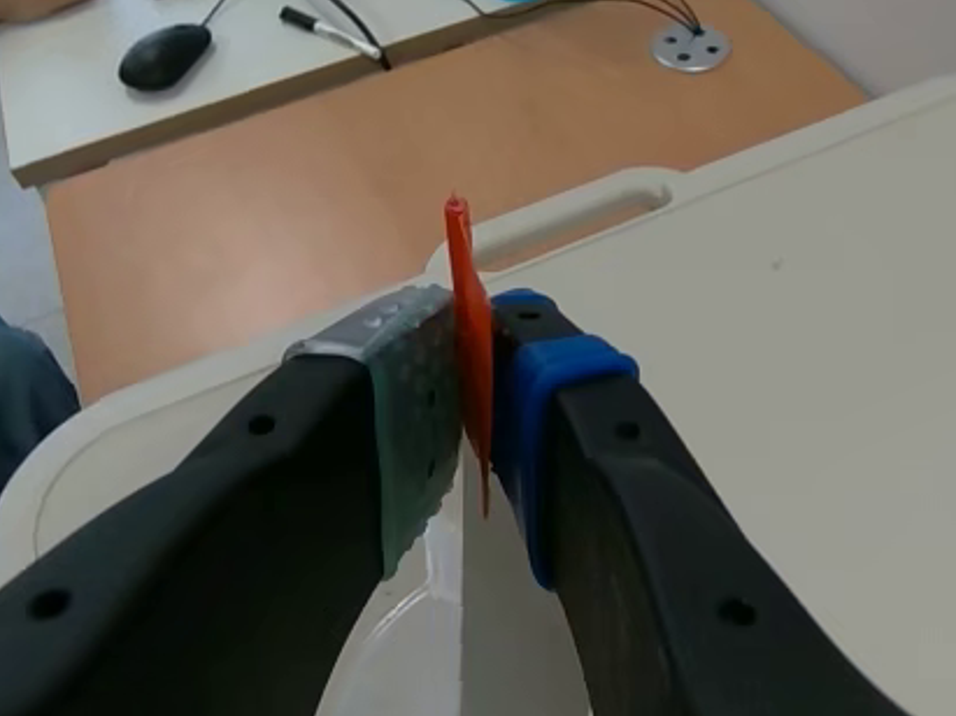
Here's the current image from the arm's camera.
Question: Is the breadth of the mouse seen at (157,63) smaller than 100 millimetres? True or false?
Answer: true

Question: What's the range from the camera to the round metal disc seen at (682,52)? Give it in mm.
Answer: 872

